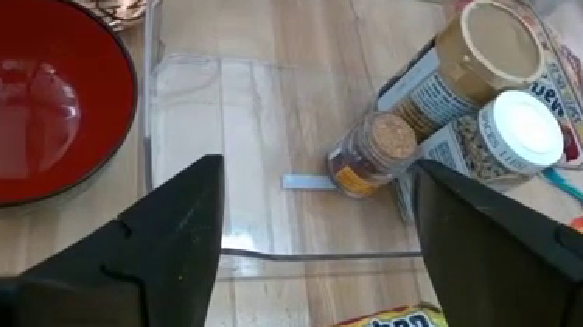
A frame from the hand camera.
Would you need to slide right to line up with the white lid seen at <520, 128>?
yes

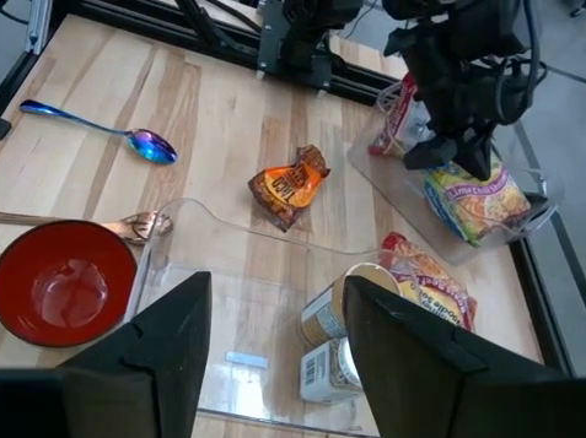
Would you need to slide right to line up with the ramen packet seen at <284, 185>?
yes

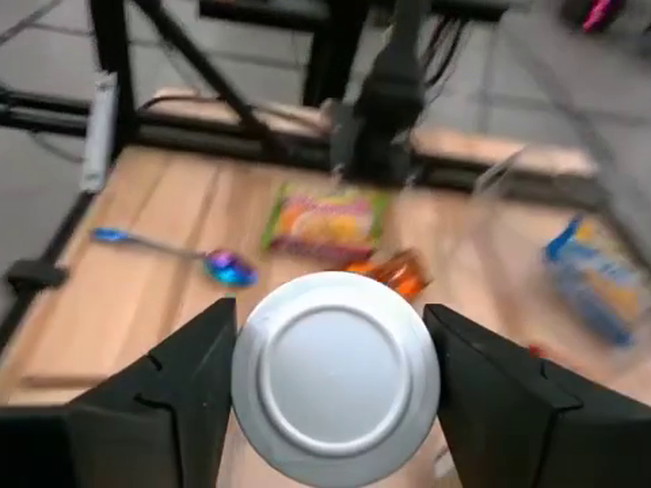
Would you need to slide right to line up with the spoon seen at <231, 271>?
no

